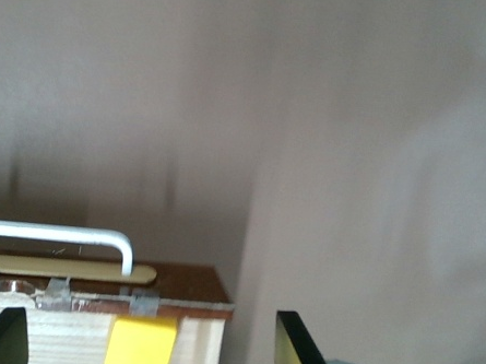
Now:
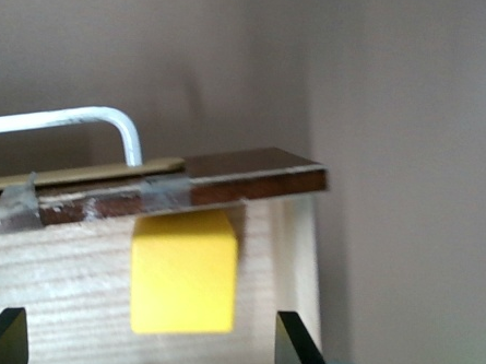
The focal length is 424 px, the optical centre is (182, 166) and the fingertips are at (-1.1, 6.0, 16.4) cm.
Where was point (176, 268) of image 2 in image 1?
[139, 339]
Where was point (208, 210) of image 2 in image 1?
[165, 317]
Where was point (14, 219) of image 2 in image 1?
[55, 305]
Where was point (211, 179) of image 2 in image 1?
[170, 302]
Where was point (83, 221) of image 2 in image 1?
[95, 312]
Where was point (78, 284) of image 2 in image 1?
[68, 329]
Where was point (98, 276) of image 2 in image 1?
[83, 326]
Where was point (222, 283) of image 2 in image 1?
[163, 357]
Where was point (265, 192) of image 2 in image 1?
[198, 315]
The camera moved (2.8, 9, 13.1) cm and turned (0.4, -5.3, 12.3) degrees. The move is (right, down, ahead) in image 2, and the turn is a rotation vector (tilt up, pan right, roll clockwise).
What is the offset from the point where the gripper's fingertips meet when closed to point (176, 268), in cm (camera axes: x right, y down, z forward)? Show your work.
Same point in image 1: (139, 339)
Lens distortion: small
Corrected for the turn = (139, 339) rotated by (-0.4, 5.3, -12.3) degrees = (216, 343)
Disparity in y = 343 − 268 = 75 px
Pixels from centre = 343 − 166 = 177 px
Depth = (focal length × move down − pixels from centre × move ahead) / disparity = (424 × 9 − 177 × 13.1) / 75 = (3816 − 2318.7) / 75 = 1497.3 / 75 = 20.0 cm
Right of the camera = (x − centre x) × depth / focal length = (176 − 182) × 20.0 / 424 = -0.3 cm
Down from the camera = (y − centre y) × depth / focal length = (268 − 166) × 20.0 / 424 = 4.8 cm
From the fingertips = (right, down, depth) − fingertips = (-0.3, 4.8, 20.0) − (-1.1, 6.0, 16.4) = (0.8, -1.2, 3.6) cm
If I closed now, would that point be between the fingertips? no
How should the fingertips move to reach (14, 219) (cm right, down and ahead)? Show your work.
Same point in image 1: (55, 305)
Lens distortion: small
Corrected for the turn = (55, 305) rotated by (-0.4, 5.3, -12.3) degrees = (128, 325)
Disparity in x = 128 − 14 = 114 px
Pixels from centre = 128 − 182 = -54 px
Depth = (focal length × move right − pixels from centre × move ahead) / disparity = (424 × 2.8 − (-54) × 13.1) / 114 = (1187.2 − (-707.4)) / 114 = 1894.6 / 114 = 16.6 cm
Right of the camera = (x − centre x) × depth / focal length = (14 − 182) × 16.6 / 424 = -6.6 cm
Down from the camera = (y − centre y) × depth / focal length = (219 − 166) × 16.6 / 424 = 2.1 cm
From the fingertips = (right, down, depth) − fingertips = (-6.6, 2.1, 16.6) − (-1.1, 6.0, 16.4) = (-5.5, -3.9, 0.2) cm
If I closed now, would that point be between the fingertips? no
